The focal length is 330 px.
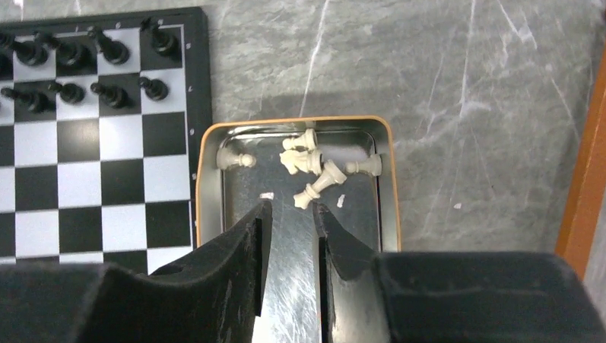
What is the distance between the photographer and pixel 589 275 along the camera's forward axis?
23.3 centimetres

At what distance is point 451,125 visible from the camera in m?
0.247

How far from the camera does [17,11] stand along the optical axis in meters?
0.262

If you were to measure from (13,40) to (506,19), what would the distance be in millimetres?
361

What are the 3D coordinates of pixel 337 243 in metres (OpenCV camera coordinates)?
(0.010, 0.022, 0.099)

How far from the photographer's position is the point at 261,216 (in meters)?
0.136

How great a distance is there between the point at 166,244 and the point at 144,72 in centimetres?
12.5

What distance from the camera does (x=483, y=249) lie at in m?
0.241

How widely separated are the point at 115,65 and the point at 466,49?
26.3 cm

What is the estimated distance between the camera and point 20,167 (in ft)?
0.780

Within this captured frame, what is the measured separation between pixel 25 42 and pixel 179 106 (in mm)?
118

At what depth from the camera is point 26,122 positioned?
0.239m

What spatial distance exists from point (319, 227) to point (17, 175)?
0.246 m

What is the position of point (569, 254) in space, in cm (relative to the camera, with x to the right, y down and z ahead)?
(17.8, 5.5, 21.7)

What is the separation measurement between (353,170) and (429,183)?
0.201 feet

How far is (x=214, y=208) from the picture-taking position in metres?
0.231

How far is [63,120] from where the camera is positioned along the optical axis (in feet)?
0.783

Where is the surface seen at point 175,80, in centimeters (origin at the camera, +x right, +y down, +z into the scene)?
(-9.3, -6.6, 23.8)
